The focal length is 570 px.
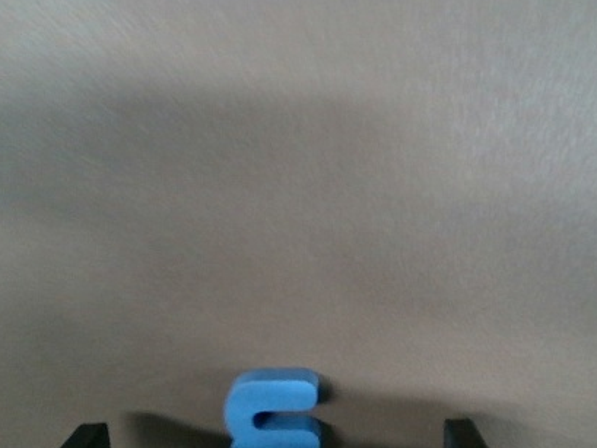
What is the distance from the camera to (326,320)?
0.146m

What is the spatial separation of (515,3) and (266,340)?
0.339ft

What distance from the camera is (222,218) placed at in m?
0.144

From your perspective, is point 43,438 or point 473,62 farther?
point 43,438

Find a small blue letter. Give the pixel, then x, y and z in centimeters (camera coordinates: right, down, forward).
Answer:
(276,439), at (-0.6, 5.6, 14.7)

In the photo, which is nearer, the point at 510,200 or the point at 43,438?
the point at 510,200

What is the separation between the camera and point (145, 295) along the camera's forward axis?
0.490 ft

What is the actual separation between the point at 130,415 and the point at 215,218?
6.0cm

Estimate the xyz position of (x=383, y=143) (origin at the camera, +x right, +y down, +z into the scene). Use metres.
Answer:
(0.021, -0.020, 0.138)

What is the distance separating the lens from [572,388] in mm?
143

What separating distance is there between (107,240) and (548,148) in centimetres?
11.3

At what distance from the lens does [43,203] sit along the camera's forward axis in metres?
0.148

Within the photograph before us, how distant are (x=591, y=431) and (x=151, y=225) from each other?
12.7 cm

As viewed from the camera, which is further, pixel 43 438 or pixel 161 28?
pixel 43 438

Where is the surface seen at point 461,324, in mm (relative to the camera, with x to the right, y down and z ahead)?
(42, 26, 143)

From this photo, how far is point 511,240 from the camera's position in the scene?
13.9 cm

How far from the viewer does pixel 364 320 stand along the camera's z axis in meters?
0.146

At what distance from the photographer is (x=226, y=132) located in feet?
0.462
